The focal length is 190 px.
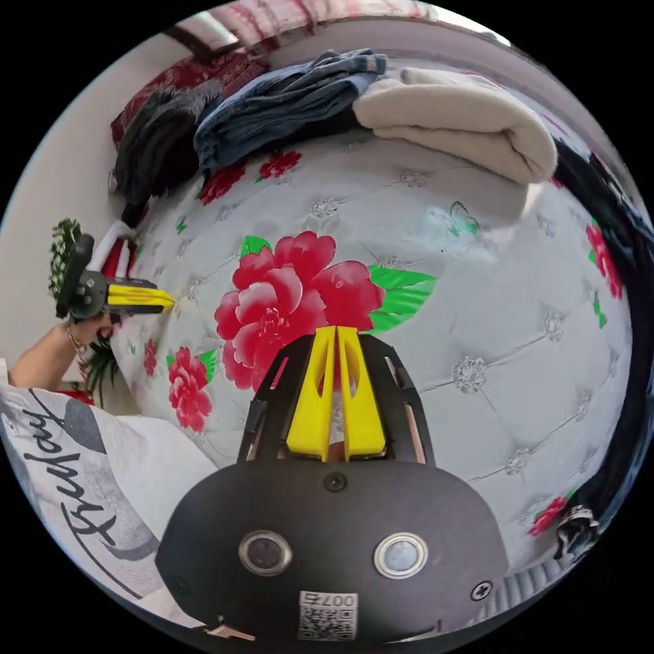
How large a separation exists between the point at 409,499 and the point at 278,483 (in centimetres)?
3.6

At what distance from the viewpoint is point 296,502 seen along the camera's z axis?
3.9 centimetres

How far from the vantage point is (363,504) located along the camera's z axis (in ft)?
0.124

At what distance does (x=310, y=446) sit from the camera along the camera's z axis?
0.059 m

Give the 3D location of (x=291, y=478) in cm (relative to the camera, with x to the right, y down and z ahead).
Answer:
(-1.0, 4.1, 4.5)

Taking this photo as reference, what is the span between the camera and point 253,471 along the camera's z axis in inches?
1.81

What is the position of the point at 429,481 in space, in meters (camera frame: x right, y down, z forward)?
(0.029, 0.042, 0.041)

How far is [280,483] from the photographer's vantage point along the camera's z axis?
0.142 feet

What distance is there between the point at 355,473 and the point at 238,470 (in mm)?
35

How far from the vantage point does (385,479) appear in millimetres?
43

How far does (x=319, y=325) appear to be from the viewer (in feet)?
0.560

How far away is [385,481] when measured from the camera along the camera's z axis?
0.141 ft

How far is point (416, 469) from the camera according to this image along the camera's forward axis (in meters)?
0.045

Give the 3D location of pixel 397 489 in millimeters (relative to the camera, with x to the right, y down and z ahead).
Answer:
(19, 42, 40)
